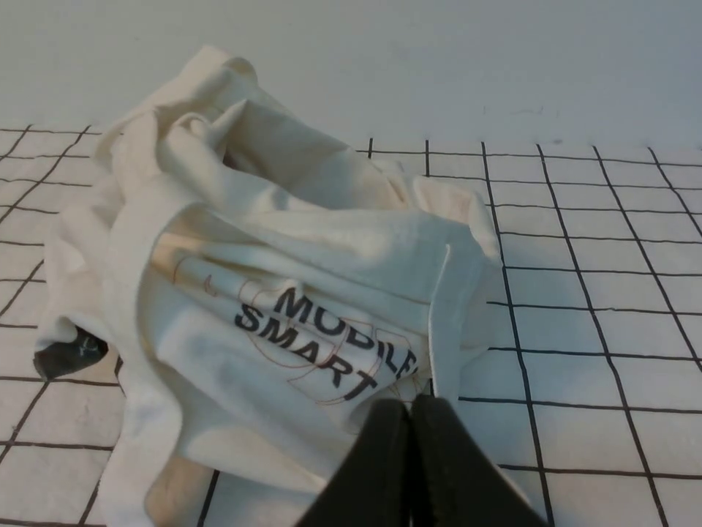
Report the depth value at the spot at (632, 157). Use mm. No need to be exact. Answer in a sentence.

I'd say 582 millimeters.

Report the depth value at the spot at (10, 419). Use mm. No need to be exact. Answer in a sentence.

I'd say 321 millimeters.

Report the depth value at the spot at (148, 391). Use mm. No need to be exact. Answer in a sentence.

I'd say 249 millimeters.

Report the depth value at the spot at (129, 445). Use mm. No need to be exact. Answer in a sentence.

I'd say 251 millimeters.

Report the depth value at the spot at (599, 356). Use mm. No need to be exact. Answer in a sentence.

I'd say 371 millimeters.

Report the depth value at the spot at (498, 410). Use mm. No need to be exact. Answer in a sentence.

I'd say 333 millimeters.

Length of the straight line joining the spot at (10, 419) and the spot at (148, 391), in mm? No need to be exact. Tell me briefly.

Somewhere around 115 millimeters.

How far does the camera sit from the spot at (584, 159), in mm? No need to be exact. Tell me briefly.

Somewhere near 579 millimeters.

